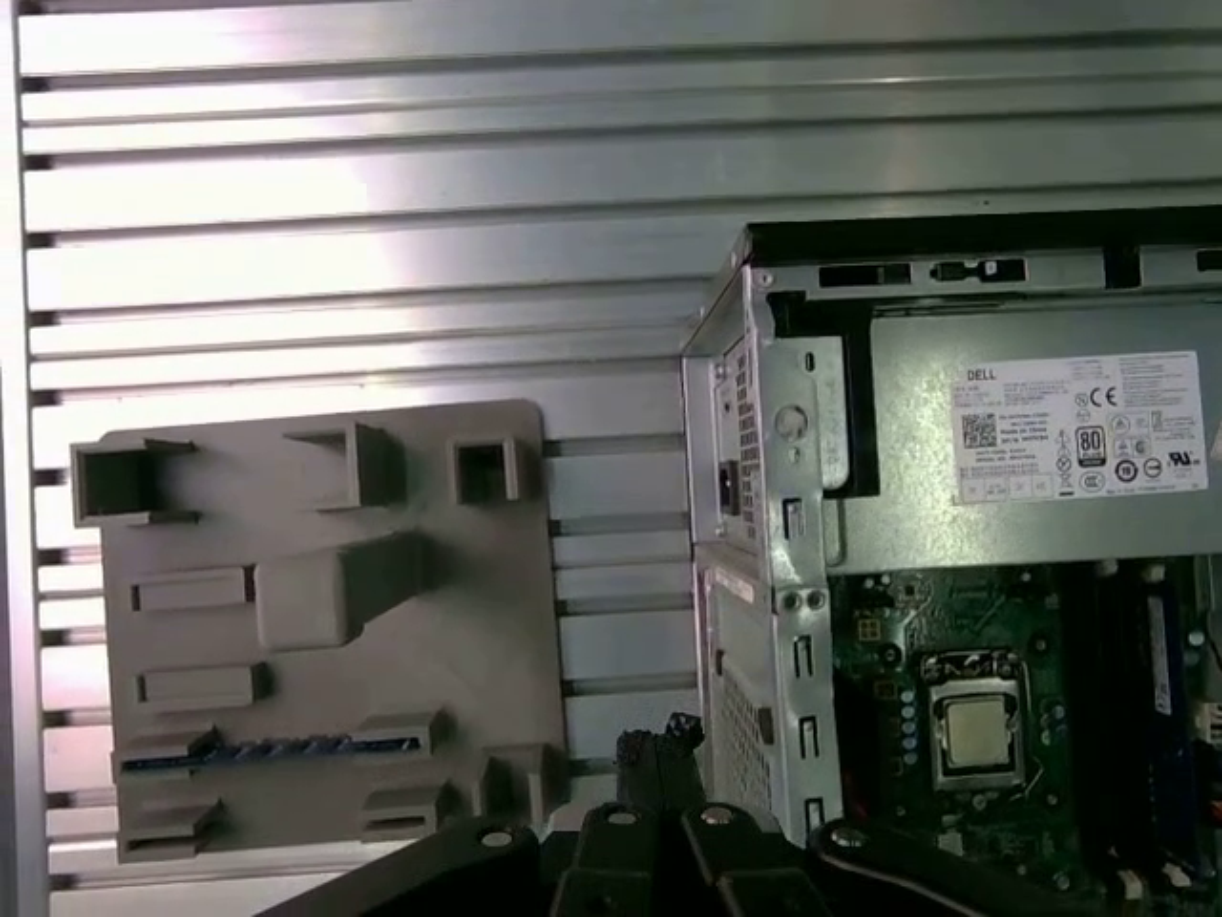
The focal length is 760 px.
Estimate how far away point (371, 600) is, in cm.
27.1
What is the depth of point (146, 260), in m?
0.378
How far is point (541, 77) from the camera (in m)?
0.384
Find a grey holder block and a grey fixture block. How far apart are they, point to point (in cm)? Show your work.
Grey holder block: at (316, 600), depth ≈ 23.1 cm
Grey fixture block: at (337, 640), depth ≈ 23.1 cm
Gap across the image ≈ 1.4 cm
Depth gap = 23.1 − 23.1 = 0.0 cm
Straight-line distance = √(gap across the image² + depth gap²) = √(1.4² + 0.0²) = 1.4 cm
